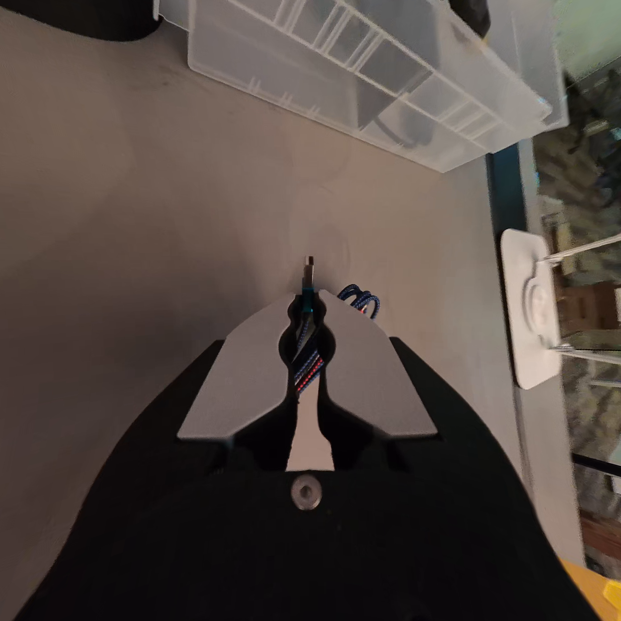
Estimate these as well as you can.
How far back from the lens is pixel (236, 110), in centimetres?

17.5 centimetres

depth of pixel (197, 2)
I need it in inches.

4.9 inches

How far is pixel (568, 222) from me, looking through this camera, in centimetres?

296.4 centimetres

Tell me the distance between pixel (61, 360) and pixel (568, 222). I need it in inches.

169.0 inches

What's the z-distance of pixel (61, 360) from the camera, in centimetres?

12.0 centimetres

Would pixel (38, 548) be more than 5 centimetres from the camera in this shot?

yes

